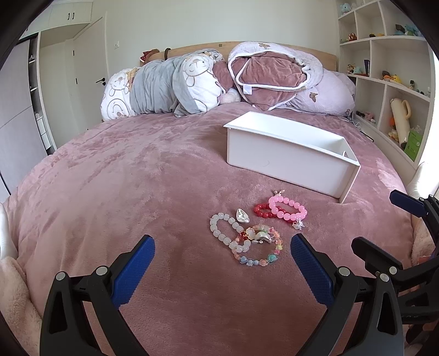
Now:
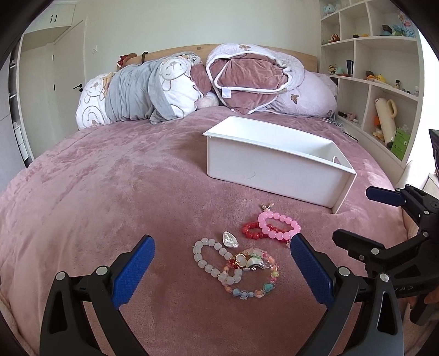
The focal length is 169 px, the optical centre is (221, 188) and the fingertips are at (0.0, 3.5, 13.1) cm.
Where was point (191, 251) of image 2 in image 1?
[208, 222]
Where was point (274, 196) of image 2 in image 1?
[286, 184]
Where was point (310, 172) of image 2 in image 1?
[320, 164]
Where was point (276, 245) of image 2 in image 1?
[283, 225]
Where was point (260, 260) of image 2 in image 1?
[266, 234]
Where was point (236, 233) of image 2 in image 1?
[248, 211]
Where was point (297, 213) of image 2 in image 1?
[305, 199]
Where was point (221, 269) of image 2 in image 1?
[232, 239]
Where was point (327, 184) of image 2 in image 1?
[334, 176]
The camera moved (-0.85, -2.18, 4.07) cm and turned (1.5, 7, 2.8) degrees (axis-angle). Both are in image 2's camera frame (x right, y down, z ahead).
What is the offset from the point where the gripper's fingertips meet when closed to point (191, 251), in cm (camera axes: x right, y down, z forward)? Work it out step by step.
In image 1: (208, 222)
Lens distortion: too large to triangulate
Depth by eye ≈ 20.5 cm
Right of the camera ≈ -3.8 cm
Down from the camera ≈ 8.2 cm
Offset = (right, down, depth) − fingertips = (-3.8, 8.2, 20.5) − (0.0, 3.5, 13.1) = (-3.8, 4.7, 7.4) cm
Between the fingers? no
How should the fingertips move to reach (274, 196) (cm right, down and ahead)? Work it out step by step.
In image 1: (286, 184)
Lens distortion: too large to triangulate
Depth by eye ≈ 32.2 cm
Right of the camera ≈ 10.5 cm
Down from the camera ≈ 1.6 cm
Offset = (right, down, depth) − fingertips = (10.5, 1.6, 32.2) − (0.0, 3.5, 13.1) = (10.5, -1.9, 19.1) cm
Between the fingers? no
